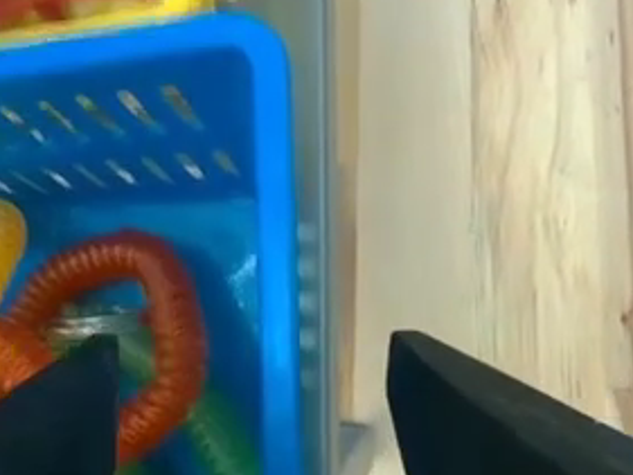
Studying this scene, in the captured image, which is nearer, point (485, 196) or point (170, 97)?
point (170, 97)

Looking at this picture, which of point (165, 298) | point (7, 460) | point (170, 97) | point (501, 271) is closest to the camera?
point (7, 460)

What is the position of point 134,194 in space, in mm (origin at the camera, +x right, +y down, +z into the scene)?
(-37, -9, 143)

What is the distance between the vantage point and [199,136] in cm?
11.7

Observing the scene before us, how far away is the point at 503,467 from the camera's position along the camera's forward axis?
0.08 meters

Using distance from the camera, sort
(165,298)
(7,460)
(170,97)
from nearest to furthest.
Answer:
1. (7,460)
2. (170,97)
3. (165,298)

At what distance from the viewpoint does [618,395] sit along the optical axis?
0.919ft

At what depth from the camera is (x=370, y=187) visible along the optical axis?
30.5 cm

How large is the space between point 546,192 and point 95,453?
9.51 inches

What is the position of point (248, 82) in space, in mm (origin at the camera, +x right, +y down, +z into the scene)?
(-9, -21, 97)

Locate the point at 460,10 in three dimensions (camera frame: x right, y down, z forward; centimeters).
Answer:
(5.7, -9.3, 30.9)

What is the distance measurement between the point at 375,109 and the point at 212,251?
0.588 ft

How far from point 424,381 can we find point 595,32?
0.799 ft

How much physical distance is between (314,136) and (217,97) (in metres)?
0.05

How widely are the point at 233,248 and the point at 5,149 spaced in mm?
47

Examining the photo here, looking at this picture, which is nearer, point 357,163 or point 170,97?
point 170,97

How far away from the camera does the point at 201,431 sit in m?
0.13

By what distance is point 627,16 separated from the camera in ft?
0.98

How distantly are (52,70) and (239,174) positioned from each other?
0.05m

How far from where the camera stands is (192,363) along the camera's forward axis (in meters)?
0.12

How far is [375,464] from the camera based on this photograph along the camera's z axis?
289 mm

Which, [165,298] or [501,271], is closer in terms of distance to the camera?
[165,298]

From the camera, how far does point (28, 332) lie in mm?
132
